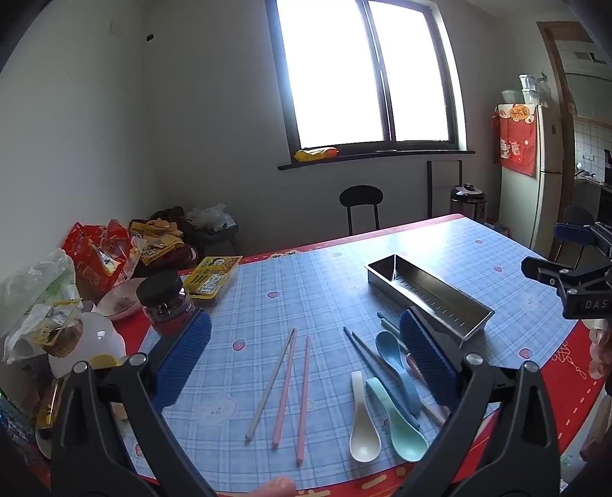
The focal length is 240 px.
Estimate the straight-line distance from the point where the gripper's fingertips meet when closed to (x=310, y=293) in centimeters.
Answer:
38.9

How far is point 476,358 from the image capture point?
0.060 meters

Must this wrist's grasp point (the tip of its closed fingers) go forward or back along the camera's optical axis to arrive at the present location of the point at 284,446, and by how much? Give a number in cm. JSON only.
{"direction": "forward", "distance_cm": 8.1}

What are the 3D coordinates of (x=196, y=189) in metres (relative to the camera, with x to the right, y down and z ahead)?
(-0.647, -0.333, 1.265)

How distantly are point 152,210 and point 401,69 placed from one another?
1941 millimetres

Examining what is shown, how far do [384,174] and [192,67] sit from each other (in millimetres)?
1407

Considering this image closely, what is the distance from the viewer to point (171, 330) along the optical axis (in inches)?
13.66

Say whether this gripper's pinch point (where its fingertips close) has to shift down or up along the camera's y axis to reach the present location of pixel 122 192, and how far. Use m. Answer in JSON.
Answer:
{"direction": "up", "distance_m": 0.279}

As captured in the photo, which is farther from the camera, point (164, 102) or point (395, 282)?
point (164, 102)

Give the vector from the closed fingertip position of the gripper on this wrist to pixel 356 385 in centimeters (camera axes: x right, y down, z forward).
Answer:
(6.8, 15.2, 13.8)

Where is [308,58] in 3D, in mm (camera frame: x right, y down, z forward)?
(18, -1212, 1178)

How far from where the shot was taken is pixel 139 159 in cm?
99.0

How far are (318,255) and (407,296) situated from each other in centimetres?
33.0

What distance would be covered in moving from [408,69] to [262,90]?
1.124 m

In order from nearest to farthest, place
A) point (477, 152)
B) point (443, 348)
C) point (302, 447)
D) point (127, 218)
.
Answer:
1. point (443, 348)
2. point (302, 447)
3. point (127, 218)
4. point (477, 152)

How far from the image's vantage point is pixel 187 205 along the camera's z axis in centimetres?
128.5

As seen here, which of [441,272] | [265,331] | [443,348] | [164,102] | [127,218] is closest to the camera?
[443,348]

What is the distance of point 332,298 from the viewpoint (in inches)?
19.13

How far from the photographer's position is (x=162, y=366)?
0.208ft

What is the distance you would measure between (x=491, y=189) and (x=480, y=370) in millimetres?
2296

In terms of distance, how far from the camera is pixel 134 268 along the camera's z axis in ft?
2.348

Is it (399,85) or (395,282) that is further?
(399,85)

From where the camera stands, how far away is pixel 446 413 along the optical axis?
20.3 cm

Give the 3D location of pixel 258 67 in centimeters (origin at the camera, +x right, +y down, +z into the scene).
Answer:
(-27.8, -104.5, 107.8)

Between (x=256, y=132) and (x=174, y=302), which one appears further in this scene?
(x=256, y=132)

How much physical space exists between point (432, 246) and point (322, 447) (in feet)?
1.925

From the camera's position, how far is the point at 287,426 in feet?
0.785
